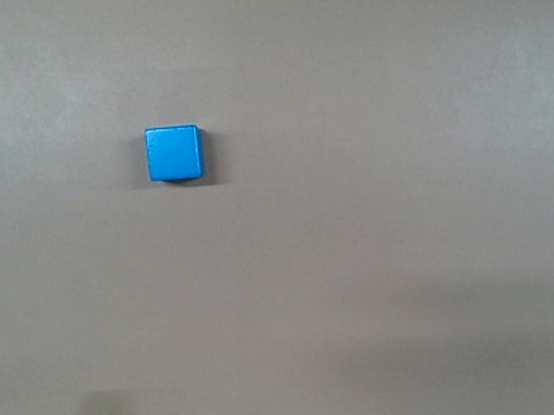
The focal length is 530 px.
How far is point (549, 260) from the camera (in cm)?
57.8
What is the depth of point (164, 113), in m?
0.55
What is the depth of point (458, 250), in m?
0.57
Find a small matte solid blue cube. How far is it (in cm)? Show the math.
Position in the image: (173, 147)
Opposite edges: (147, 156), (203, 151)
Size in the image = sqrt((203 - 147)**2 + (156 - 151)**2) = 56 px
True size ~ 5.4 cm
Distance from the camera = focal length * true size / size in the image = 530 * 5.4 / 56 = 51.1 cm
